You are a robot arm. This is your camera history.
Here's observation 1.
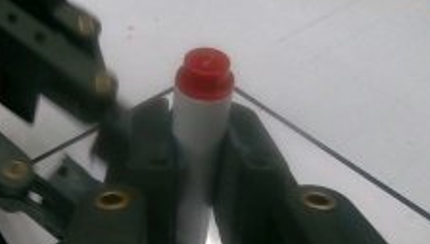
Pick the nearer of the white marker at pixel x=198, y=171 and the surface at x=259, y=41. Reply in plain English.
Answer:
The white marker at pixel x=198, y=171 and the surface at x=259, y=41 differ in depth, and the closer of them is the white marker at pixel x=198, y=171.
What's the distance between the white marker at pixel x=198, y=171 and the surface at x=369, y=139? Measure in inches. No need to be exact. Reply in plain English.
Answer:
The vector from the white marker at pixel x=198, y=171 to the surface at x=369, y=139 has a length of 7 in.
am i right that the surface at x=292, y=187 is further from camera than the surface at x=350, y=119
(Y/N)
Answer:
N
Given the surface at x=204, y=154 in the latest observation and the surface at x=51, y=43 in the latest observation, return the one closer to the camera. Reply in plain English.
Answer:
Of the surface at x=51, y=43 in the latest observation and the surface at x=204, y=154 in the latest observation, the one nearer the lens is the surface at x=204, y=154 in the latest observation.
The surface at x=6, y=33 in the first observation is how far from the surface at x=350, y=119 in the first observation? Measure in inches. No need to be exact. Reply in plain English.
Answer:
The distance from the surface at x=350, y=119 in the first observation to the surface at x=6, y=33 in the first observation is 8 in.
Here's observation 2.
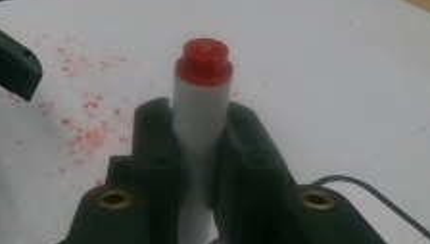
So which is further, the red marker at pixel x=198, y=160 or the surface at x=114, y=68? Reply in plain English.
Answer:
In this photo, of the red marker at pixel x=198, y=160 and the surface at x=114, y=68, the more distant one is the surface at x=114, y=68.
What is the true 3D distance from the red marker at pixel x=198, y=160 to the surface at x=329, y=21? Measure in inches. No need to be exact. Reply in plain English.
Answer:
Taking depth into account, the red marker at pixel x=198, y=160 and the surface at x=329, y=21 are 12 in apart.
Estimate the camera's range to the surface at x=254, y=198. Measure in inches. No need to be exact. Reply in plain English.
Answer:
From the lens, the surface at x=254, y=198 is about 3 in away.
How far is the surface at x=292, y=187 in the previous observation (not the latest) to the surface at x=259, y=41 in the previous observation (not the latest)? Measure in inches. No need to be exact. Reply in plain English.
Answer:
The direct distance between the surface at x=292, y=187 in the previous observation (not the latest) and the surface at x=259, y=41 in the previous observation (not the latest) works out to 10 in.
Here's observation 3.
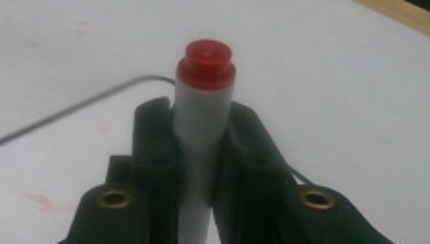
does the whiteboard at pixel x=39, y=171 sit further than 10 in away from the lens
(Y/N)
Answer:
N
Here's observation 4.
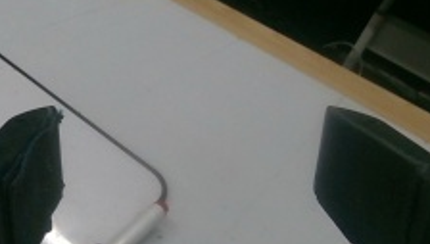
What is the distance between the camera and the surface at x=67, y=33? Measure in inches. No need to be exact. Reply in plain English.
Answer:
The surface at x=67, y=33 lies at roughly 14 in from the camera.
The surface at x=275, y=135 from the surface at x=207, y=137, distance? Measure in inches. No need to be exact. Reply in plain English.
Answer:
Between the surface at x=275, y=135 and the surface at x=207, y=137, the distance is 2 in.
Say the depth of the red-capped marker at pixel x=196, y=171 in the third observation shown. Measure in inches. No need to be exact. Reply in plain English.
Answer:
The camera's distance to the red-capped marker at pixel x=196, y=171 in the third observation shown comes out to 4 in.
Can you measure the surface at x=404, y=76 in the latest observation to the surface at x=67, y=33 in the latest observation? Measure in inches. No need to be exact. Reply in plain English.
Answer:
The distance of the surface at x=404, y=76 in the latest observation from the surface at x=67, y=33 in the latest observation is about 60 in.
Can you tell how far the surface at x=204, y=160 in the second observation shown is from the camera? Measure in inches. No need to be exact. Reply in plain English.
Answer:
The surface at x=204, y=160 in the second observation shown appears at a camera distance of 4 in.
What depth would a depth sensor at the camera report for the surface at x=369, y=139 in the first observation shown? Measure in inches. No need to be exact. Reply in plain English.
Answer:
The camera sees the surface at x=369, y=139 in the first observation shown at a depth of 10 in.
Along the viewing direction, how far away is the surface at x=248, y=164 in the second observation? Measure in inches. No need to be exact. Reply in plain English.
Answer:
Measured from the camera, the surface at x=248, y=164 in the second observation is 3 in away.
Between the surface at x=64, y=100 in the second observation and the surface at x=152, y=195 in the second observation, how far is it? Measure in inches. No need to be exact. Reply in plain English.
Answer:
The surface at x=64, y=100 in the second observation lies at a distance from the surface at x=152, y=195 in the second observation of about 7 in.
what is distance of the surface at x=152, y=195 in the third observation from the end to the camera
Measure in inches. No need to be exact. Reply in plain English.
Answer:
The z-distance from the camera to the surface at x=152, y=195 in the third observation from the end is 3 in.
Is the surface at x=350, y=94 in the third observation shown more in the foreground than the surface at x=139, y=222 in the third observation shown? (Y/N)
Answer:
N
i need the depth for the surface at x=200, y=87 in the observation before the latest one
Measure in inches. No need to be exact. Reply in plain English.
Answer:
Seen from the camera, the surface at x=200, y=87 in the observation before the latest one lies at a depth of 3 in.
